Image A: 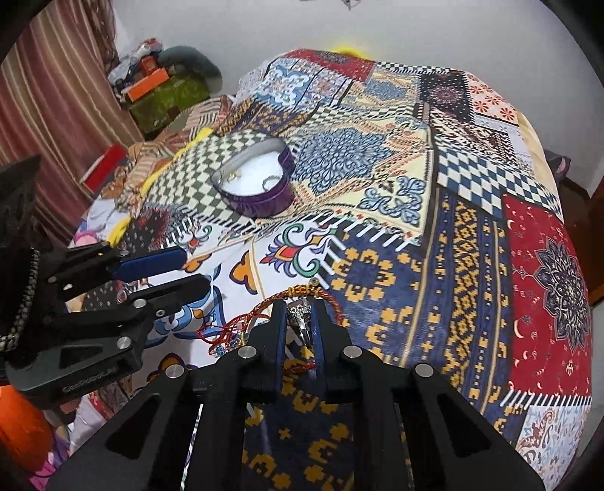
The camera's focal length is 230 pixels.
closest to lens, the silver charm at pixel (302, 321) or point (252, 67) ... The silver charm at pixel (302, 321)
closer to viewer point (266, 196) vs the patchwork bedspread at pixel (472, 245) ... The patchwork bedspread at pixel (472, 245)
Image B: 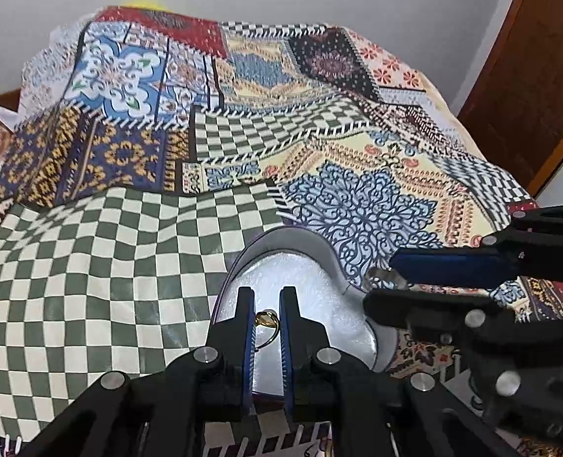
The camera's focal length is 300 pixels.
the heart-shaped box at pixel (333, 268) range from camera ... 0.17 m
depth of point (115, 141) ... 0.27 m
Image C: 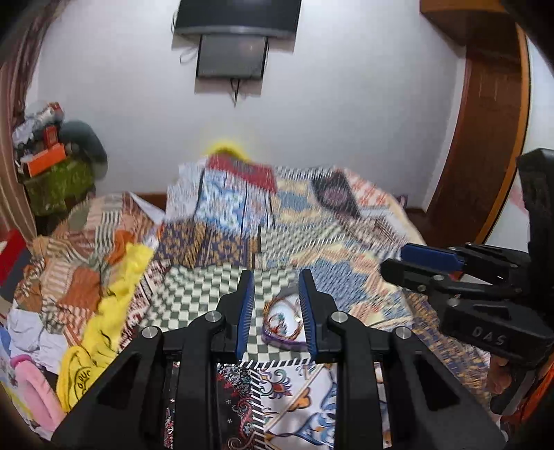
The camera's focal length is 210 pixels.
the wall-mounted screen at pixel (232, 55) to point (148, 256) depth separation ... 0.50 m
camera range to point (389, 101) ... 1.29 m
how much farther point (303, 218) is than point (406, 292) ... 0.29 m
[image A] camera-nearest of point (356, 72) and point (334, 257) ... Point (334, 257)
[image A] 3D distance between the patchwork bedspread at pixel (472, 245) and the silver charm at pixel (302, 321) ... 0.15 m
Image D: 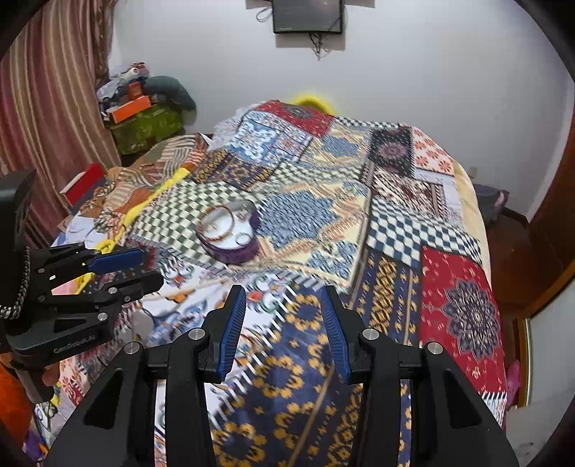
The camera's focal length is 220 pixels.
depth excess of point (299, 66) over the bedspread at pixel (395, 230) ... 0.77 m
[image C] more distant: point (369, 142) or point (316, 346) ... Point (369, 142)
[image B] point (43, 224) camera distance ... 0.18 m
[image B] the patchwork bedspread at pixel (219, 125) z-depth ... 0.34 m
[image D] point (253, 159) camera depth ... 0.54 m
